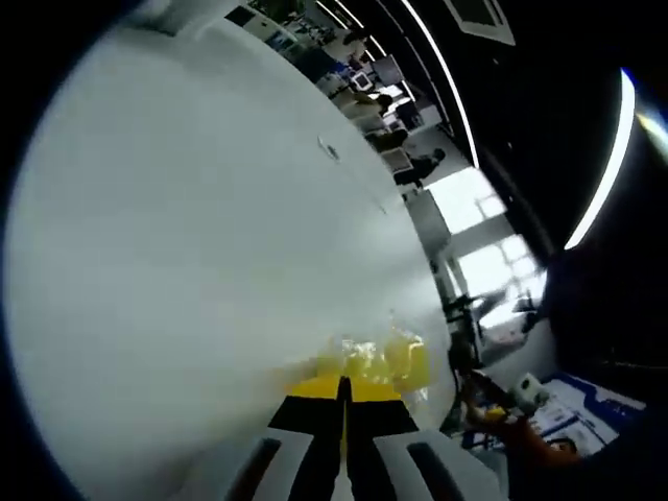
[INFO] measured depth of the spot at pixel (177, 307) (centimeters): 10
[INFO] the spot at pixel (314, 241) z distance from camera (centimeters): 25
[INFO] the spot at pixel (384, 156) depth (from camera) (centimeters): 252
